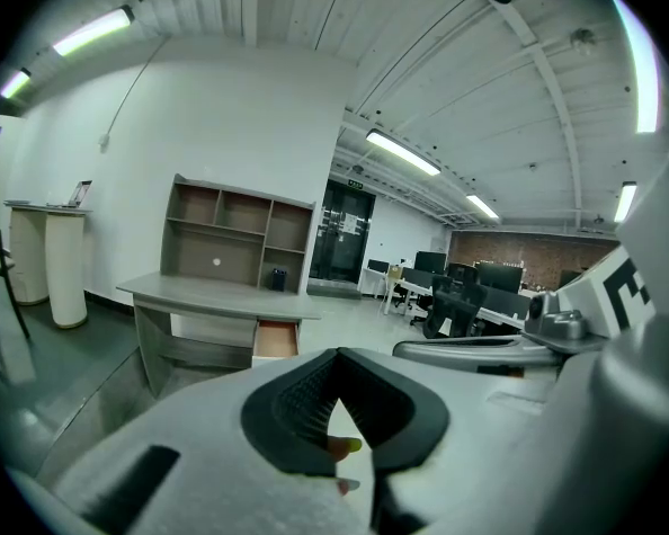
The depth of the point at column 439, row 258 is 2.41 m.
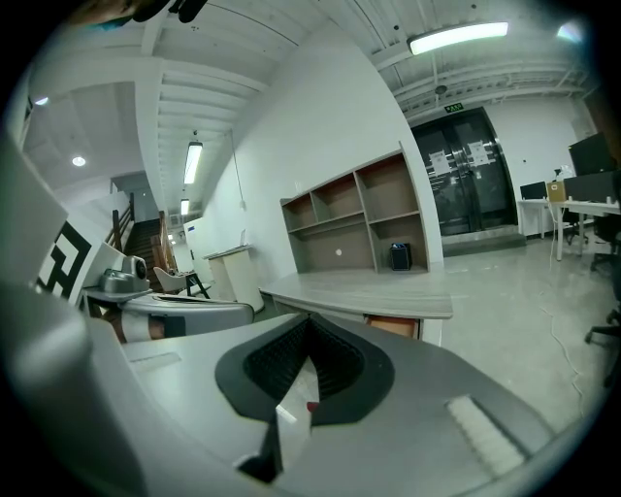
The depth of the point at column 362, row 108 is 0.70 m.
